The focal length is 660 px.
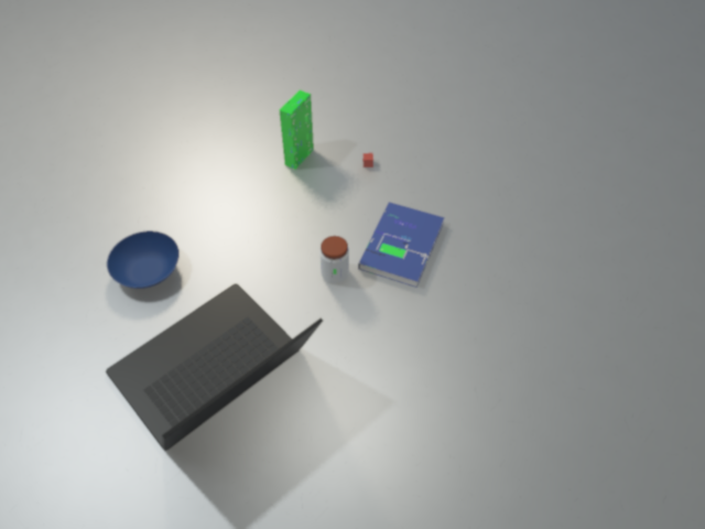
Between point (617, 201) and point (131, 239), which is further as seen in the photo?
point (617, 201)

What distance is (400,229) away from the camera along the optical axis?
5.108 ft

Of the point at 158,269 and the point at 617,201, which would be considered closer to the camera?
the point at 158,269

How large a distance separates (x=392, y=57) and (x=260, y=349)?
108.6 cm

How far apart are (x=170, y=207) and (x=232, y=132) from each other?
30.9 centimetres

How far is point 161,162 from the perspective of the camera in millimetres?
1729

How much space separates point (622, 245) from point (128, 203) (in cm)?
120.0

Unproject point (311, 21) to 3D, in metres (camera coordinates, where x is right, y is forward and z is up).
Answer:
(-0.136, 2.141, 0.792)

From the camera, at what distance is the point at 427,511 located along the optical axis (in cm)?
117.6

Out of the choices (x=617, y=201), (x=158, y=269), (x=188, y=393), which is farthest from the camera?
(x=617, y=201)

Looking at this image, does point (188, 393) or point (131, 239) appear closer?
point (188, 393)

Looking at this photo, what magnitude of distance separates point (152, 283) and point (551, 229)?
93.3 cm

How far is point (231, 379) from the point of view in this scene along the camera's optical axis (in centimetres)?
131.9

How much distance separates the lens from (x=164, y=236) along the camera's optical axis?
151.4 cm

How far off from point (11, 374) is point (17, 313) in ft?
0.510

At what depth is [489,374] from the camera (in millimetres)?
1348

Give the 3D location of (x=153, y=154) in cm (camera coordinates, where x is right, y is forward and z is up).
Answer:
(-53.6, 174.7, 29.5)

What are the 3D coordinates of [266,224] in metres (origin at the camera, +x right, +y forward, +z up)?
(-0.211, 1.595, 0.098)

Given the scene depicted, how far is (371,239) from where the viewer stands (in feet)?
5.044

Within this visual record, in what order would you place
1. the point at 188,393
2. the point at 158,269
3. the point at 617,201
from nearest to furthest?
the point at 188,393 → the point at 158,269 → the point at 617,201

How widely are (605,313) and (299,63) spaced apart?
1.150 m

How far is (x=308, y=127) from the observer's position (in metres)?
1.681

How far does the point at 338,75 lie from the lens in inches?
77.26
